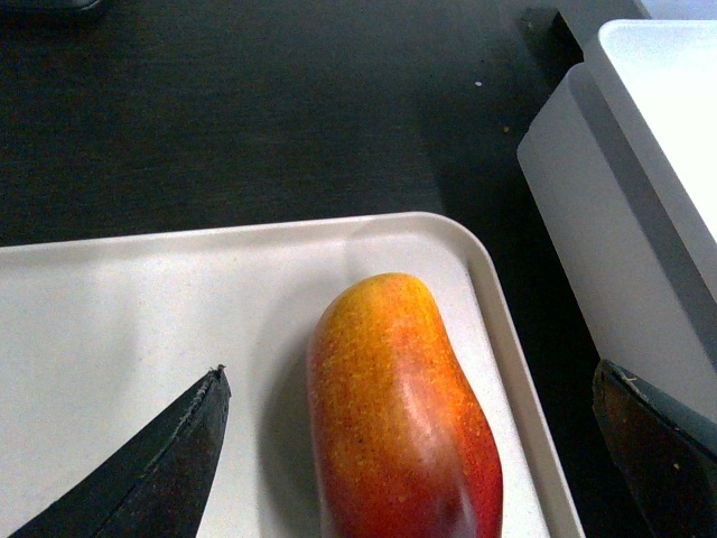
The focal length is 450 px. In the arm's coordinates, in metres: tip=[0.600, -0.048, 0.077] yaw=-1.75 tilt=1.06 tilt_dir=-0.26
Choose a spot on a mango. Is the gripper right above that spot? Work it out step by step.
Mango: at (398, 409)
Going straight down, the gripper lands at: (388, 413)
Gap right in the picture ~ 0.003 m
Gap up in the picture ~ 0.001 m
Picture right, in the arm's axes = (cos(yaw), sin(yaw)) = (cos(-1.75), sin(-1.75)) = (-0.178, -0.984)
Picture up, in the arm's axes = (-sin(yaw), cos(yaw)) = (0.984, -0.178)
Move = gap right * picture right + gap up * picture up = 0.003 * (-0.178, -0.984) + 0.001 * (0.984, -0.178) = (0.000, -0.003) m
Target = tip + move = (0.600, -0.048) + (0.000, -0.003) = (0.600, -0.051) m
Length of the move = sqrt(0.000**2 + (-0.003)**2) = 0.003 m
Lined up (within 0.02 m)? 0.003 < 0.02, so yes
